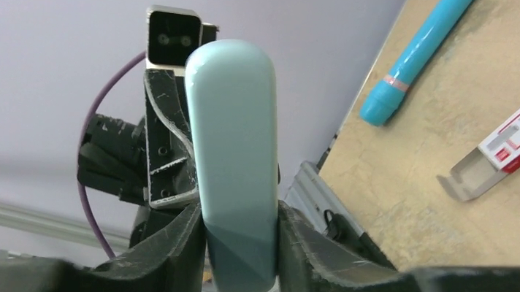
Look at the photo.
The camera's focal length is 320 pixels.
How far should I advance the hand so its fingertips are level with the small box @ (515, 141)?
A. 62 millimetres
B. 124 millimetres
B
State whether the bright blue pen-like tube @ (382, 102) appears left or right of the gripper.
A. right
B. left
A
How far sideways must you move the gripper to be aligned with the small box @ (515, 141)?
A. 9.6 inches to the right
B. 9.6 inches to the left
A
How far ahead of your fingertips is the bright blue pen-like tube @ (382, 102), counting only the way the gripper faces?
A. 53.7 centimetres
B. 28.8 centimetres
B
